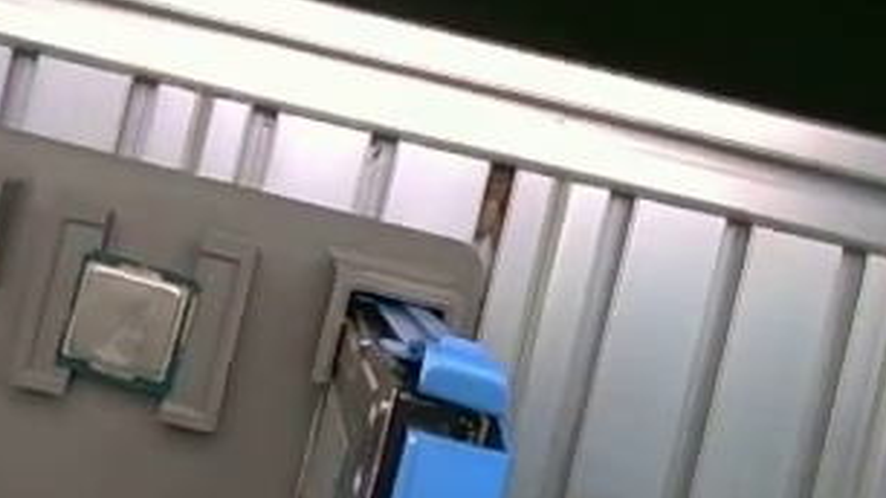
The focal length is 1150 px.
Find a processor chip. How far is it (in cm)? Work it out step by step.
Pixel: (131, 317)
Endpoints: (111, 379), (143, 267)
Size in the image = sqrt((143 - 111)^2 + (379 - 267)^2) = 116 px
Actual size ≈ 3.6 cm
Distance from the camera = focal length * actual size / size in the image = 1150 * 3.6 / 116 = 35.7 cm
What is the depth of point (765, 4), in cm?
121.4
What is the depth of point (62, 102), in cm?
37.2
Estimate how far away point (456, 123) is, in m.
0.376
